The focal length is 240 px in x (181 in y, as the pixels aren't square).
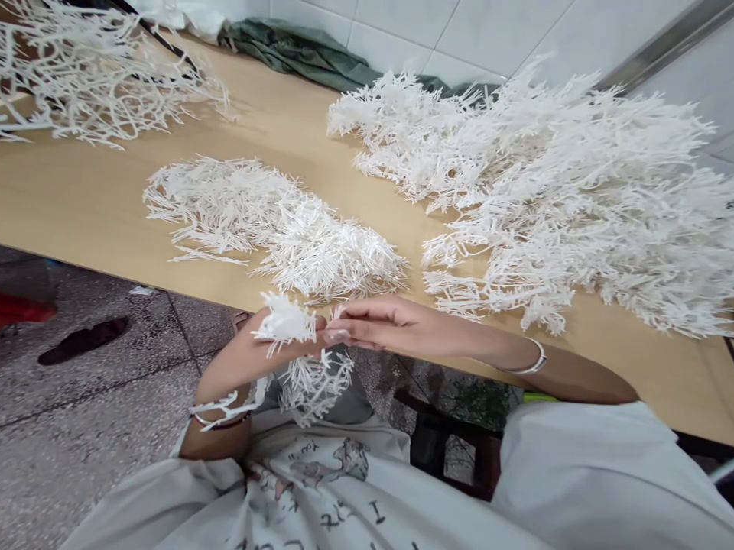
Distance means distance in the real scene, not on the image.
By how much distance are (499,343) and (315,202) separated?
252mm

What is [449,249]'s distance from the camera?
329mm

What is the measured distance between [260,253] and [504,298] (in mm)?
305

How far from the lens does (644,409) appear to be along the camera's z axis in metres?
0.237

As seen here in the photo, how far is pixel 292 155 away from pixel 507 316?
42.2cm

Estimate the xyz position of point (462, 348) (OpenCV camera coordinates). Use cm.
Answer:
(6.3, 6.6, 17.3)

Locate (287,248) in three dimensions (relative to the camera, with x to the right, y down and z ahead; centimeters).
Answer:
(-8.8, -3.8, 25.1)

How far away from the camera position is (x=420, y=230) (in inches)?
13.93

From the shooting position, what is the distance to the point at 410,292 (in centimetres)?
30.1

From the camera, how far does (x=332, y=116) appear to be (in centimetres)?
37.3

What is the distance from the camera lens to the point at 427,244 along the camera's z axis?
0.315 m

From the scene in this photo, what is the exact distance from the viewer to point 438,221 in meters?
0.376

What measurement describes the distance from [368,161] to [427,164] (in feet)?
0.288

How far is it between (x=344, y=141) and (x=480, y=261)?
1.098 ft

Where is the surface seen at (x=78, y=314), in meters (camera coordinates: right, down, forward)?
(-1.049, 0.193, 0.744)

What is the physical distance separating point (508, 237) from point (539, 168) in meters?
0.115

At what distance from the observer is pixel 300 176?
1.115ft

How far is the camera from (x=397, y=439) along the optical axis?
34.5cm
